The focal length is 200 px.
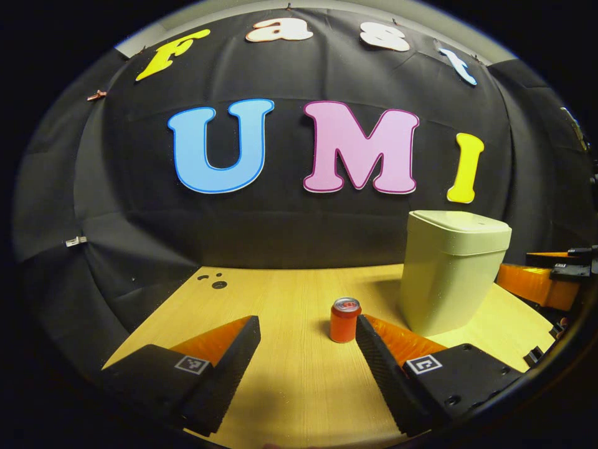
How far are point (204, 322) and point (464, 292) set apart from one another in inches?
23.22

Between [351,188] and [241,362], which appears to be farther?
[351,188]

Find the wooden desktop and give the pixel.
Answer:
(290, 386)

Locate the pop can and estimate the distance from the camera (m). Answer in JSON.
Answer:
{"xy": [344, 320], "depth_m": 0.336}

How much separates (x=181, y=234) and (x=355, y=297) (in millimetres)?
626

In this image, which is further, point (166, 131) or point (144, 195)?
point (144, 195)

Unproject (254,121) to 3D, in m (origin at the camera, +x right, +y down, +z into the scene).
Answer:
(-0.127, -0.333, 0.489)

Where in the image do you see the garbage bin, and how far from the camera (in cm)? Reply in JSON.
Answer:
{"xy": [449, 274], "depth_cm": 25.2}

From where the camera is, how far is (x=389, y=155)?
20.31 inches

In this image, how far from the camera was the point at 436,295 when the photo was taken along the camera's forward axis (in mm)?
278

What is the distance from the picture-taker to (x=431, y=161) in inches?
20.42

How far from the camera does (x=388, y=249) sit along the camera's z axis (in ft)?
2.144

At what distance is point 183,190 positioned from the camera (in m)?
0.558

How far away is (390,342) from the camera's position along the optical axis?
0.097 meters

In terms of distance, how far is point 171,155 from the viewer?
0.504 m

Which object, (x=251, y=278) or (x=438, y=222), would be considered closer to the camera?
(x=438, y=222)

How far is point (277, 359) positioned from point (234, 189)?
51.2cm

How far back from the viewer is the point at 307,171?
552 millimetres

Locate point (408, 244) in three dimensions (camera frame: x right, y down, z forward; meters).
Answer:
(0.252, 0.051, 0.407)

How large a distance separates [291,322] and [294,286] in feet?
0.584
